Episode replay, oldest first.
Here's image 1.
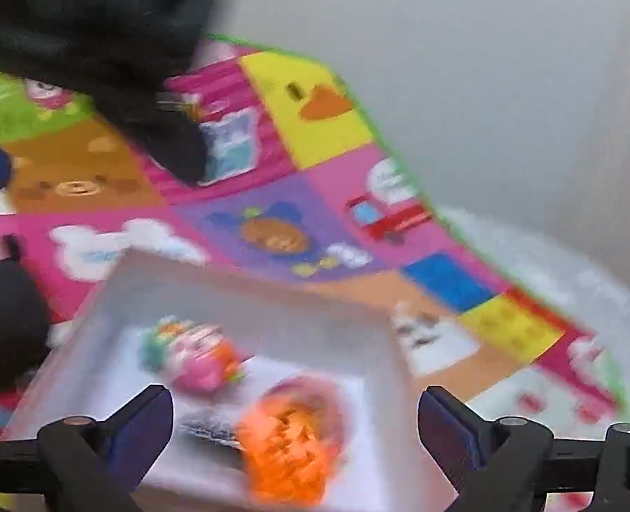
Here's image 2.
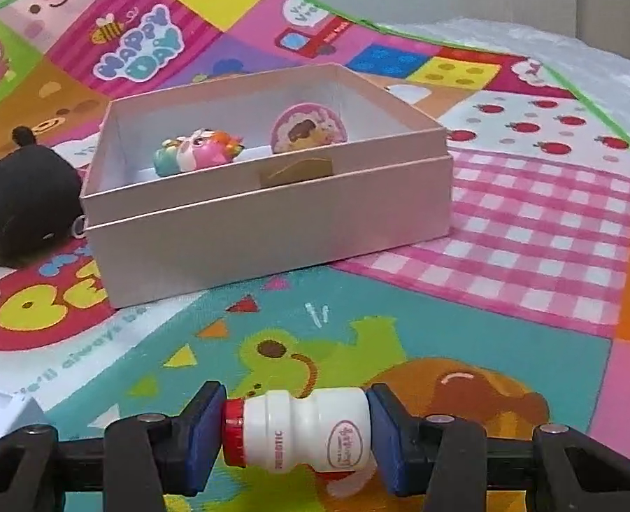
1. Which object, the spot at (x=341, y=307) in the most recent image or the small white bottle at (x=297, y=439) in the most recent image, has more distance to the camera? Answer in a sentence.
The more distant is the spot at (x=341, y=307) in the most recent image.
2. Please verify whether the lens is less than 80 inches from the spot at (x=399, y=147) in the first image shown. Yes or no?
Yes.
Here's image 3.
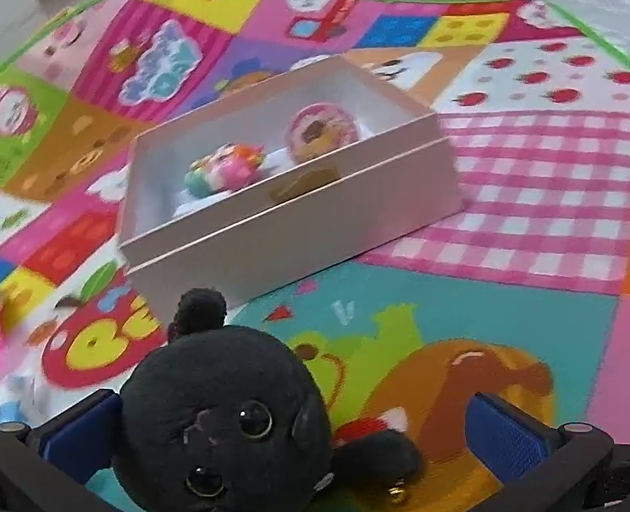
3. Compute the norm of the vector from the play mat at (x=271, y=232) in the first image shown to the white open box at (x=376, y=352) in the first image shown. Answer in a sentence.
The distance is about 11.3 inches.
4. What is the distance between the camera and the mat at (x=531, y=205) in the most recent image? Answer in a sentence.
The camera is 11.5 inches from the mat at (x=531, y=205) in the most recent image.
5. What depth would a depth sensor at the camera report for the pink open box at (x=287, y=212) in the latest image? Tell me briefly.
Depth: 11.2 inches.
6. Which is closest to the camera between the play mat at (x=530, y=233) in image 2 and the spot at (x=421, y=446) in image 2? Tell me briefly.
Should be the spot at (x=421, y=446) in image 2.
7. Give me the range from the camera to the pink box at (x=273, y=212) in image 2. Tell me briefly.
Estimated at 10.4 inches.
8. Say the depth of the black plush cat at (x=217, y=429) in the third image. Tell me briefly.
Close to 4.6 inches.
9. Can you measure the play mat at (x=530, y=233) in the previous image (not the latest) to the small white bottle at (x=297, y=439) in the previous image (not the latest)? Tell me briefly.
Straight line: 8.9 inches.
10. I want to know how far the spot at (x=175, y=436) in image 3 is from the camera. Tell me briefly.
About 4.6 inches.
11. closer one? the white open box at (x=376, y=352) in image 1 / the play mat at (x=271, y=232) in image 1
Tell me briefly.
The white open box.
